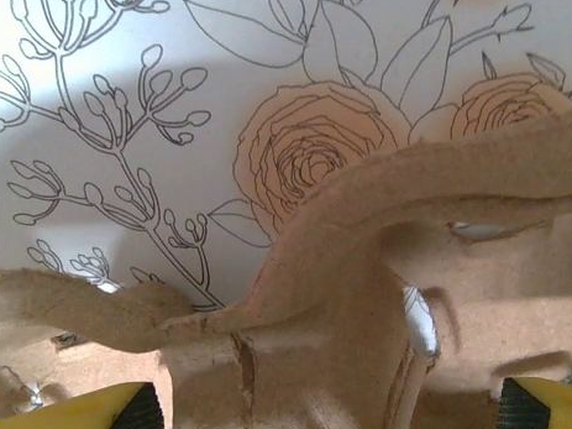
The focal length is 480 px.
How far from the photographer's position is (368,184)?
0.08 metres

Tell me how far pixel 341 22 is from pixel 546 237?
2.54 inches

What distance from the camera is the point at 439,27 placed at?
0.09 meters

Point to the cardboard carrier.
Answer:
[334, 293]

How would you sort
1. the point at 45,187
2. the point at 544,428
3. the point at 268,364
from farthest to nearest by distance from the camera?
the point at 45,187, the point at 268,364, the point at 544,428

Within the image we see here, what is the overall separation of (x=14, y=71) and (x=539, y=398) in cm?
12.3

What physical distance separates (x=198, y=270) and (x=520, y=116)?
0.08 metres

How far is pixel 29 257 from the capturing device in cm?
12.6

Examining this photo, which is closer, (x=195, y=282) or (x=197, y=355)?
(x=197, y=355)

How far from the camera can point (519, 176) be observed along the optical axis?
79mm

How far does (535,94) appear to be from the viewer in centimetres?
9.5

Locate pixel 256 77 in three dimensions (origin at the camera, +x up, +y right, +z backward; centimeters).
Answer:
(2.9, -0.6, -10.3)

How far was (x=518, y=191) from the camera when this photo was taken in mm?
81

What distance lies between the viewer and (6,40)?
0.355 ft

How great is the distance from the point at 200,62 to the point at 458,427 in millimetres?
108

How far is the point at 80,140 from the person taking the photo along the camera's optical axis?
0.11 meters

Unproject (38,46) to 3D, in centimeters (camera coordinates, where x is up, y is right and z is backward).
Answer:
(3.6, -5.3, -10.8)

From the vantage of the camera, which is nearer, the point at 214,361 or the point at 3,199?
the point at 214,361
